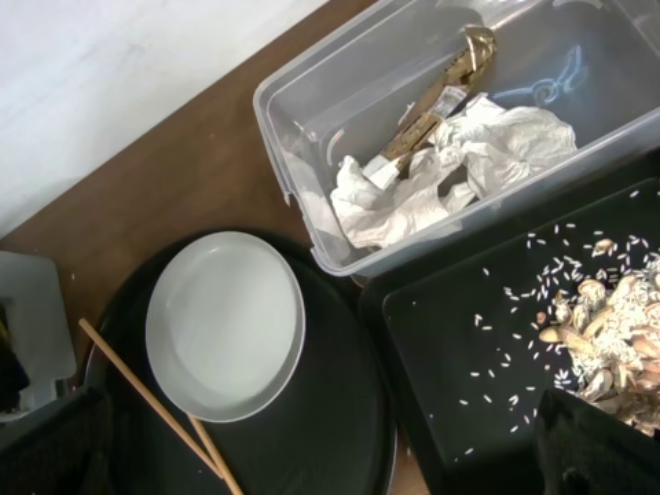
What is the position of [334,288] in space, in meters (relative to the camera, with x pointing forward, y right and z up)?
(0.422, 0.004, -0.038)

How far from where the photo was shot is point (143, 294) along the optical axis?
503mm

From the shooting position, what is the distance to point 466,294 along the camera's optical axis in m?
0.378

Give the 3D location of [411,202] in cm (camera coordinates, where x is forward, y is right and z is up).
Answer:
(35.8, 6.5, 3.6)

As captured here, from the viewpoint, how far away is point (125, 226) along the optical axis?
54.3 cm

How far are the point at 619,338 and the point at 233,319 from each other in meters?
0.336

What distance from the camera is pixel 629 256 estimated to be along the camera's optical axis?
0.340m

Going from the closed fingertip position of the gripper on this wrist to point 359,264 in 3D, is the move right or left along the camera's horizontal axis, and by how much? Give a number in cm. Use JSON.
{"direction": "right", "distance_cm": 2.2}

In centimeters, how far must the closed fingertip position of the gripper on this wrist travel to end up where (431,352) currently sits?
30.2

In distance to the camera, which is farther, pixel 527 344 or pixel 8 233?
pixel 8 233

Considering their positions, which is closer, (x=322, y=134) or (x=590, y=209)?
(x=590, y=209)

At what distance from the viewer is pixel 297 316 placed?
424 mm

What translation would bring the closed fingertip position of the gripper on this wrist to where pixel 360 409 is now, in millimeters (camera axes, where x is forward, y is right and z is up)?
(296, 29, -107)

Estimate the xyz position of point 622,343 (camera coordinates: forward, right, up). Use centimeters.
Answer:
(32.7, 21.3, -7.0)

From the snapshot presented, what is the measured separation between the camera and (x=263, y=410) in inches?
16.71

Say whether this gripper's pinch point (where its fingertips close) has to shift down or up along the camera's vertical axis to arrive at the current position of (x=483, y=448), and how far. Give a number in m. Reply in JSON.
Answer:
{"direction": "down", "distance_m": 0.123}

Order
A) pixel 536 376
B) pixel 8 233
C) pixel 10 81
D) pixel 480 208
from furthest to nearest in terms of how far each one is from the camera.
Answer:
pixel 8 233
pixel 10 81
pixel 536 376
pixel 480 208

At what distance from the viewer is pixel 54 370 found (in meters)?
0.498

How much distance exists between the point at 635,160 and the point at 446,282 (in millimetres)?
169

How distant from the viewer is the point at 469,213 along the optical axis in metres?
0.294

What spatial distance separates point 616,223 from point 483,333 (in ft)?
0.436

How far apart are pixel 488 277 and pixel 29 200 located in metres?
0.583

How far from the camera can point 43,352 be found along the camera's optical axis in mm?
497

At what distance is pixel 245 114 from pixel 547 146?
318mm

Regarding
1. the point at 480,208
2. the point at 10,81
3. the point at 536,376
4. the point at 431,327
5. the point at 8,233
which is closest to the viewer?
the point at 480,208

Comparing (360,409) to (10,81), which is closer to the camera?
(360,409)

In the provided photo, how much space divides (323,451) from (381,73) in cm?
34.9
